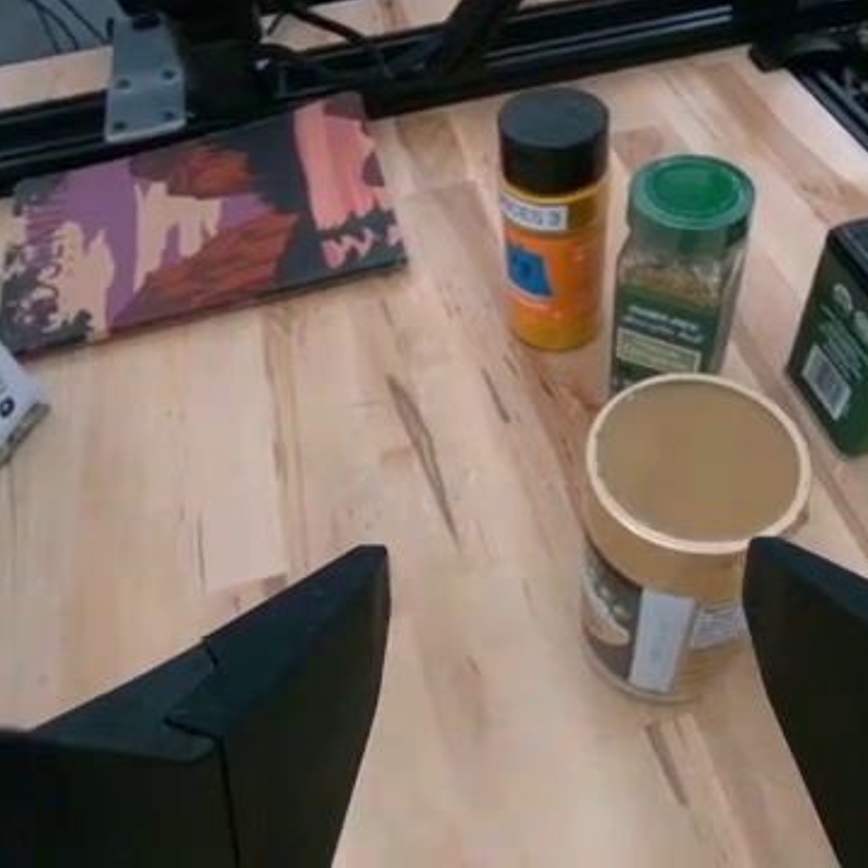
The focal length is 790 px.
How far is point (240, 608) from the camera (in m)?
0.308
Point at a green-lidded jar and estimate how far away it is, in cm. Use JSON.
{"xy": [690, 192], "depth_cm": 27.7}
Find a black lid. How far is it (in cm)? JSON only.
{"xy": [552, 117], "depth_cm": 30.4}
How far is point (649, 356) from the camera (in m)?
0.321
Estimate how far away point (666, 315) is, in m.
0.300
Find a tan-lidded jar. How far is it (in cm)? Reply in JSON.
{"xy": [697, 448], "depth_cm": 21.3}
